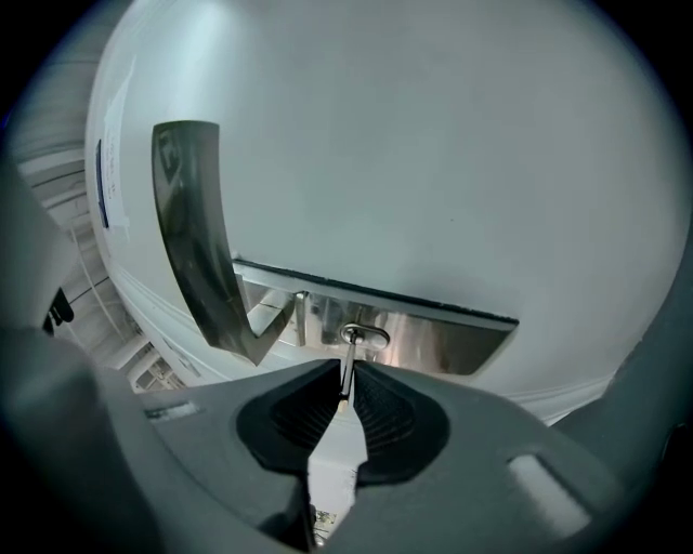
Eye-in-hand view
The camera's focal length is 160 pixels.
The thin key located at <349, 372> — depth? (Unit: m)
Maybe 0.097 m.

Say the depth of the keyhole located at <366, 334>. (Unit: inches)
Looks like 4.6 in.

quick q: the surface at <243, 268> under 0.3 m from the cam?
Yep.

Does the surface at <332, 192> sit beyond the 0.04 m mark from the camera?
Yep.

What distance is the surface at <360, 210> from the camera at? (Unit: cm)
The surface at <360, 210> sits about 7.9 cm away.

